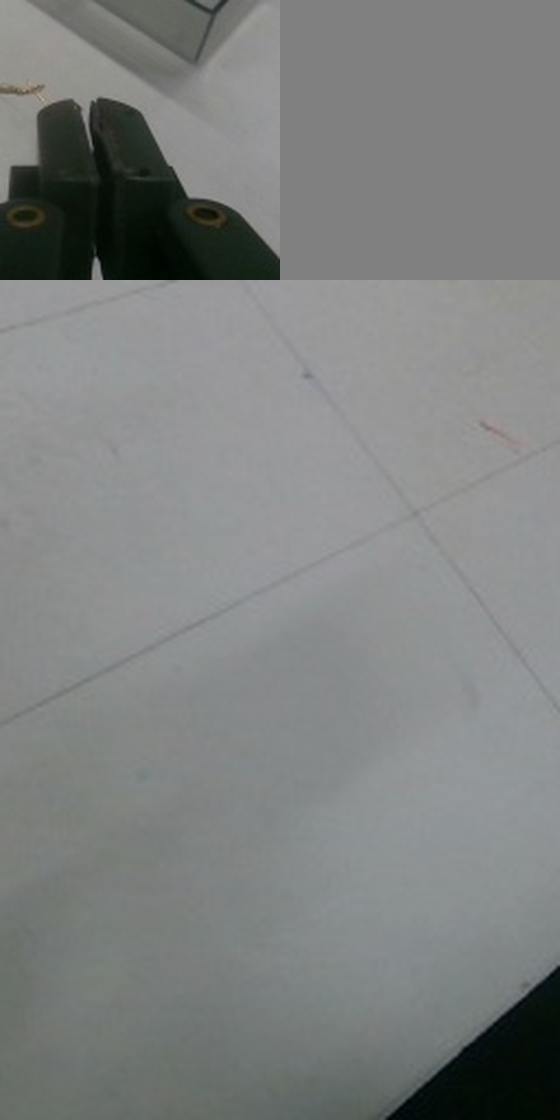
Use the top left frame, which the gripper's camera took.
Question: the depth at the spot at column 167, row 276?
Answer: around 77 millimeters

Question: Less than 62 millimeters from the camera: is that where the spot at column 123, row 127 is?
Answer: nope

Question: I'd like the distance from the camera to the spot at column 71, row 62.
Answer: around 200 millimeters

Question: I'm trying to figure out if the spot at column 116, row 171 or the spot at column 5, row 180 is closer to the camera. Which?
Answer: the spot at column 116, row 171

Question: Now find how far the spot at column 191, row 171 is from the spot at column 5, row 180.
Answer: around 70 millimeters

Question: How far from the camera would you say the spot at column 134, row 7 is?
Answer: around 192 millimeters

Question: Would you say the spot at column 191, row 171 sits under 100 millimeters away from the camera?
Answer: nope

Question: How far are the spot at column 116, row 171 and the spot at column 123, row 127 from each other?
Answer: around 17 millimeters

